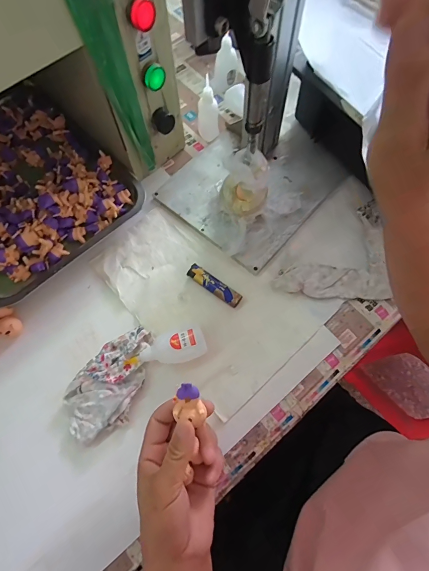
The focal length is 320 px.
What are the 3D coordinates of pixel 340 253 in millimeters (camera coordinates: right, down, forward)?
(180, -46, 464)

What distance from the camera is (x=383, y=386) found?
105.0 centimetres

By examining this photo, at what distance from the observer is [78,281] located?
0.455m

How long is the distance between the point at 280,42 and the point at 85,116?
31.4 cm

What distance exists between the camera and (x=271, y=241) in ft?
1.501

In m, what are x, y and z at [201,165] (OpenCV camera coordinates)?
(-0.021, -0.187, 0.506)

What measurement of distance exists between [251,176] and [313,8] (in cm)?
20.0

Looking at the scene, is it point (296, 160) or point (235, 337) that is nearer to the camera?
point (235, 337)

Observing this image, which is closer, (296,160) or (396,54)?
(396,54)

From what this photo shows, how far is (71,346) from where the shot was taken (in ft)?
1.373

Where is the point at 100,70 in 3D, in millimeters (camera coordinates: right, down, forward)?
(-121, -228, 343)

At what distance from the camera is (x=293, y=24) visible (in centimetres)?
35.9

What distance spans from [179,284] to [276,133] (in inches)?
11.09

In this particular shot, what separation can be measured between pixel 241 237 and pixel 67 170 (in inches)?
10.99

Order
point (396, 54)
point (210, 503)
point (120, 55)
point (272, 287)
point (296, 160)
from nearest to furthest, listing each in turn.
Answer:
point (396, 54), point (210, 503), point (120, 55), point (272, 287), point (296, 160)

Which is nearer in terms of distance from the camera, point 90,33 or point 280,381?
point 90,33

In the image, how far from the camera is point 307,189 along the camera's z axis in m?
0.489

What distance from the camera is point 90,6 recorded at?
0.296 metres

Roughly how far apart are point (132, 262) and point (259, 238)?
182 mm

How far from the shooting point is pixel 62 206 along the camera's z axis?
44.2 cm

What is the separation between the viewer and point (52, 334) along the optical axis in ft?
1.395

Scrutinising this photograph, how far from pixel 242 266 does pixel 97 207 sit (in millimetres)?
219

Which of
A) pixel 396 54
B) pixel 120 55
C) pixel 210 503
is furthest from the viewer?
pixel 120 55
